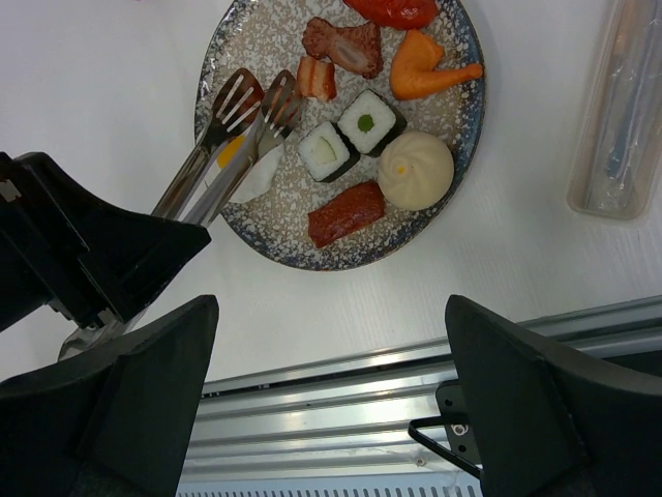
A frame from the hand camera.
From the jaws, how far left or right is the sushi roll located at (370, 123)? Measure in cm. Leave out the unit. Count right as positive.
+3.1
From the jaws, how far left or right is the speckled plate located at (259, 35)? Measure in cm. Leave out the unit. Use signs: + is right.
-6.8
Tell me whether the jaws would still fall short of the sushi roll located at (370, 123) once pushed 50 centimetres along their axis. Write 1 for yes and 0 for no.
0
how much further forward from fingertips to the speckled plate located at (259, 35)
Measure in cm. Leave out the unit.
31.8
